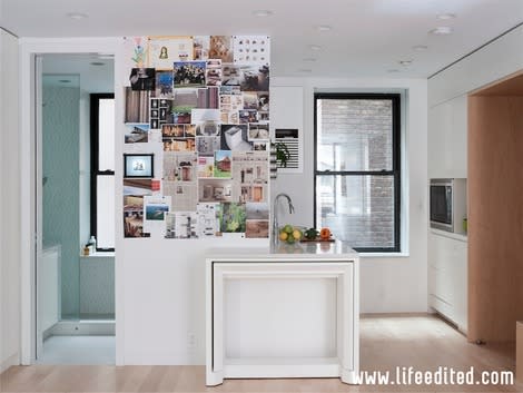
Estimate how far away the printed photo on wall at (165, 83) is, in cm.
465.6
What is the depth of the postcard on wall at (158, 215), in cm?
464.8
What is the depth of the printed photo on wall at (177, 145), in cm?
464.1
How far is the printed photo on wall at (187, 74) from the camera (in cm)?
465.2
